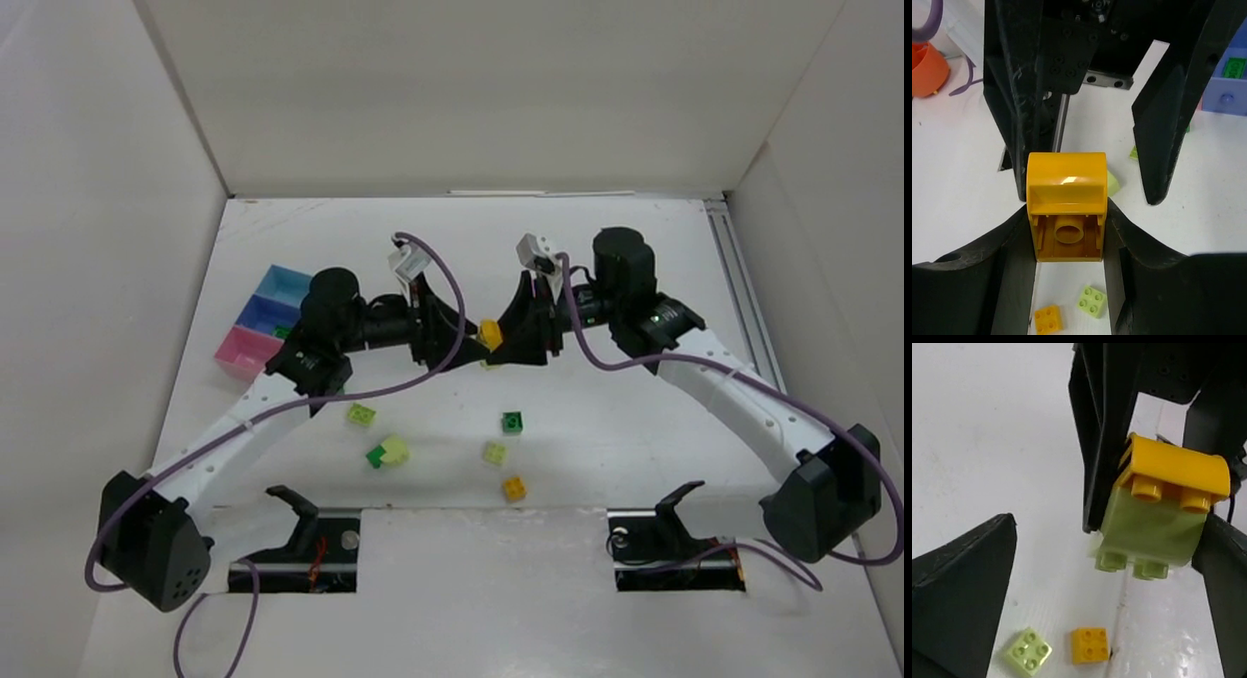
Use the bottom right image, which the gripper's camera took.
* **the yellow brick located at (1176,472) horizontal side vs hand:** right
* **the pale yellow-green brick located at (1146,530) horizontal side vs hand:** right
